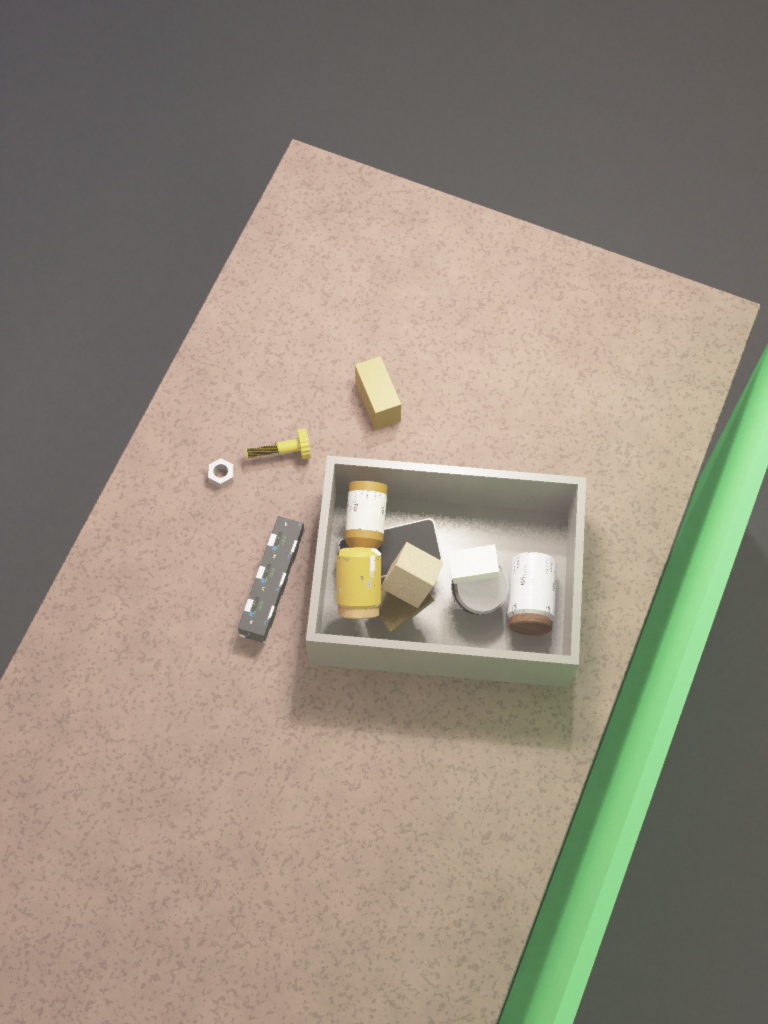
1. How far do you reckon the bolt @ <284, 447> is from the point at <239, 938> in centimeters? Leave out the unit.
76
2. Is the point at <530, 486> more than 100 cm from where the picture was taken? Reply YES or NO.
YES.
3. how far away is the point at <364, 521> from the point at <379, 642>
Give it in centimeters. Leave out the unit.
19
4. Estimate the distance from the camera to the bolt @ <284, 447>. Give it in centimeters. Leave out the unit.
236
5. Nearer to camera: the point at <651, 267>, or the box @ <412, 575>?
box @ <412, 575>
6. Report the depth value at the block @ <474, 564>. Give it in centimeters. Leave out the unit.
220
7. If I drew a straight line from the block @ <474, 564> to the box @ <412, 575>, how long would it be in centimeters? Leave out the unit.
11
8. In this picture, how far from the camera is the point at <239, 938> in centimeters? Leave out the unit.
209
